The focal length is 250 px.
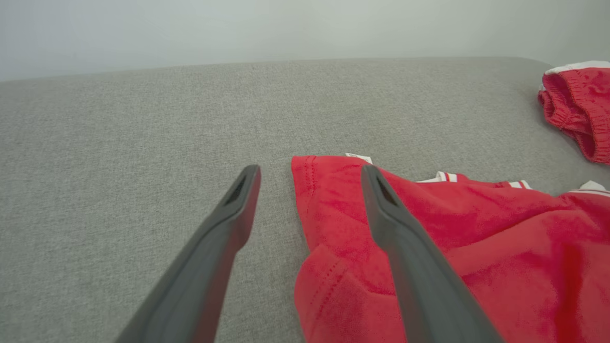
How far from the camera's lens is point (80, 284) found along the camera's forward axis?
134mm

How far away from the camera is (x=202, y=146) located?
0.643 ft

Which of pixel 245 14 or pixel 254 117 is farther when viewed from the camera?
pixel 245 14

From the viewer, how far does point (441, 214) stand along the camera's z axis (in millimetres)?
178

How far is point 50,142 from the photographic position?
7.09 inches

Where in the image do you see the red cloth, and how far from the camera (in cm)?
(487, 239), 17.1 cm

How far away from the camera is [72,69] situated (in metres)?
0.339

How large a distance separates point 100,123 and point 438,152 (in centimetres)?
29.0

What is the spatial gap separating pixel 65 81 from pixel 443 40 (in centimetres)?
58.3

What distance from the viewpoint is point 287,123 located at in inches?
8.79

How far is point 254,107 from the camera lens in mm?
231

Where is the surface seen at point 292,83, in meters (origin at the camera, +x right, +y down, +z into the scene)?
(-0.014, -0.093, 0.263)

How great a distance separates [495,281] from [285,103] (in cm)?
21.0

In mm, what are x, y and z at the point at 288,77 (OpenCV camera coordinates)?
(-18, -102, 270)

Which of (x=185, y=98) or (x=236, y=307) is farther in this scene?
(x=185, y=98)

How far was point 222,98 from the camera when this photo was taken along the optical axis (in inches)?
9.22

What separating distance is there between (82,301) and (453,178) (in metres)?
0.260

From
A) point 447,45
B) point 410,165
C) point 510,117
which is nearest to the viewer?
point 410,165
